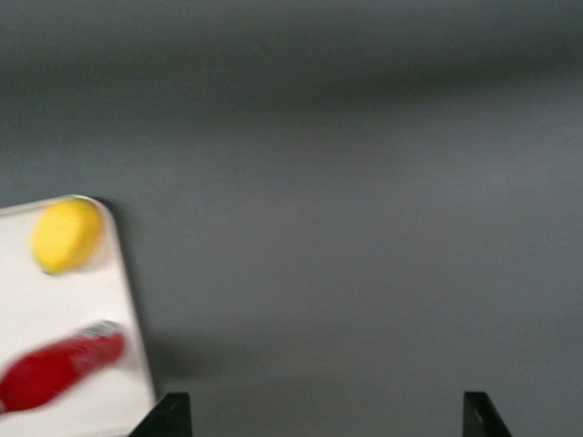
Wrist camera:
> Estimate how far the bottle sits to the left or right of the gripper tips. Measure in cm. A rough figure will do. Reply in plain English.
The TCP must translate sideways to align with the bottle, by 25 cm left.
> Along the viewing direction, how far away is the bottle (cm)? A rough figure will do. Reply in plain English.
In this image, the depth of the bottle is roughly 40 cm.
